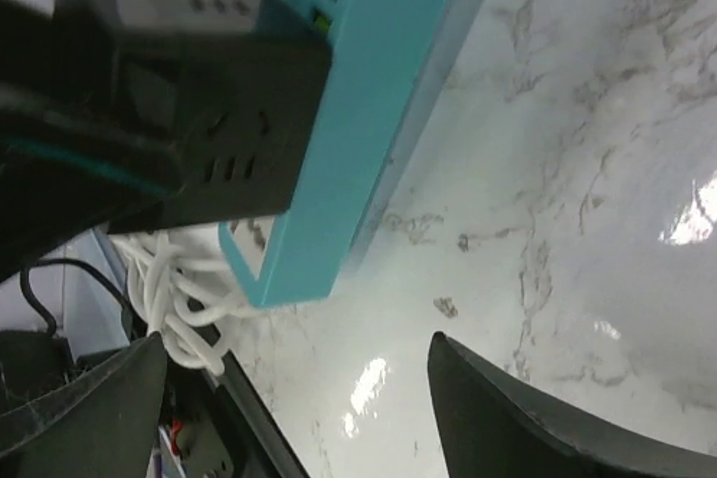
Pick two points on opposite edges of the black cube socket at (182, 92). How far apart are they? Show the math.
Actual size: about 6.8 cm
Opposite edges: (66, 92), (323, 92)
Size in the image = 323 - 66 = 257 px
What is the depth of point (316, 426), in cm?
28.4
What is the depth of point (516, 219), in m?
0.175
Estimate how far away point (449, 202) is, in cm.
19.5
